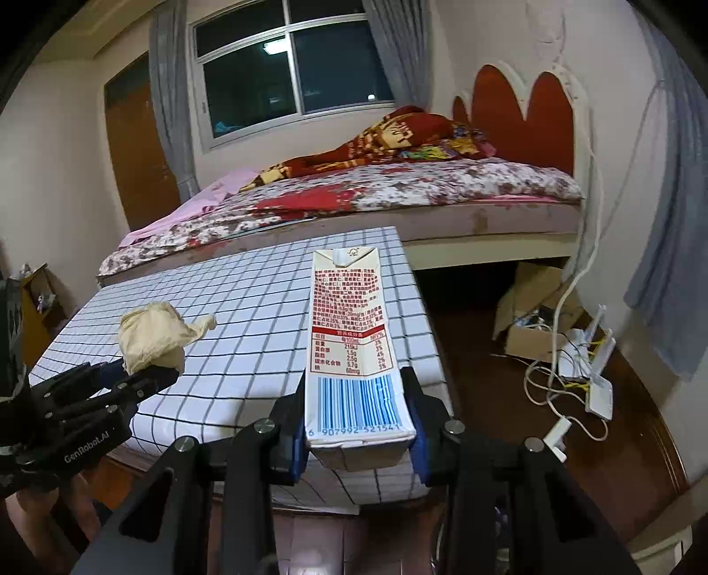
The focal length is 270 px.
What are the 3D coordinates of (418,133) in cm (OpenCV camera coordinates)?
(32.3, -90.0, 119.8)

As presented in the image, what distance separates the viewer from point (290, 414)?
86 mm

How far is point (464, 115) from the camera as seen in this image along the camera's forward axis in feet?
4.559

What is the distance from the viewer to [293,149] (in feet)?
6.012

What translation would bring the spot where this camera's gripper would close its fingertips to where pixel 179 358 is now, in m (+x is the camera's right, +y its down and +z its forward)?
(-0.114, -0.002, 0.015)

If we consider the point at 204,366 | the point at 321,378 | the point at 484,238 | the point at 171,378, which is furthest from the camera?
the point at 484,238

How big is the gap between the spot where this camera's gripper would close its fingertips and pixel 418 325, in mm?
208

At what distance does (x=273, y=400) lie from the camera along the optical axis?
0.264 meters

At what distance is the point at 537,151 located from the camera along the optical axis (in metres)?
0.792

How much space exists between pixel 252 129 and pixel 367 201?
1.786m

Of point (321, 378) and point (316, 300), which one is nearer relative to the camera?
point (321, 378)

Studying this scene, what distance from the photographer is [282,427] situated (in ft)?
0.262

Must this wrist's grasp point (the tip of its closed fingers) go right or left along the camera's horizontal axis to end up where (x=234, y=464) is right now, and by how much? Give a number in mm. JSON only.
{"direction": "left", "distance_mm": 35}

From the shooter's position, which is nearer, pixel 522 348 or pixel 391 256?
pixel 391 256

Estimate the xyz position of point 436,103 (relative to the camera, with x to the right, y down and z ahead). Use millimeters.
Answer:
(607, -1546, 1596)

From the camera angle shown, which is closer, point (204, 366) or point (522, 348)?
point (204, 366)

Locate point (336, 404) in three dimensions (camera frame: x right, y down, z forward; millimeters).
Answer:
(-7, 34, 89)

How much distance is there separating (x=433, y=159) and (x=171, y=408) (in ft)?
4.713

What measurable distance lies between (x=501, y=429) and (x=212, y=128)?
2672 mm

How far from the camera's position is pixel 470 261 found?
78.2cm

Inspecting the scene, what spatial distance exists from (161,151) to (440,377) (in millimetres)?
2676

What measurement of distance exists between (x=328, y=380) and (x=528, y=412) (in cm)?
75.3

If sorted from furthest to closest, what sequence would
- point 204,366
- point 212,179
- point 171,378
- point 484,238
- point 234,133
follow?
point 212,179 > point 234,133 > point 484,238 > point 204,366 > point 171,378

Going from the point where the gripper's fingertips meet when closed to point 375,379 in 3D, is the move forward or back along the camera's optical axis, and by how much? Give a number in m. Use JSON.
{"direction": "back", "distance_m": 0.032}

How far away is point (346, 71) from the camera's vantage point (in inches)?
60.22

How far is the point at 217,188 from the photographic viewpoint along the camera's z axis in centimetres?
156.7

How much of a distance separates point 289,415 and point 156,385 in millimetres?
115
